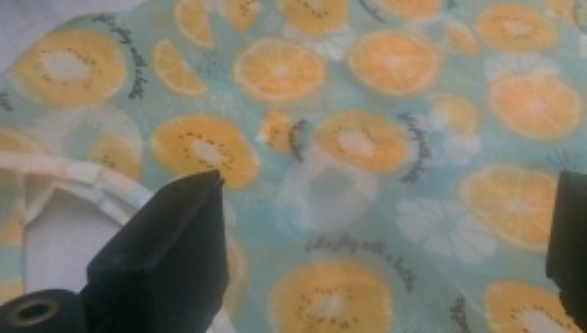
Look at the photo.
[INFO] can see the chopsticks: No
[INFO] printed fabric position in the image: (x=397, y=235)
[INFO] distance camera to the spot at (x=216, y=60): 10.4 inches
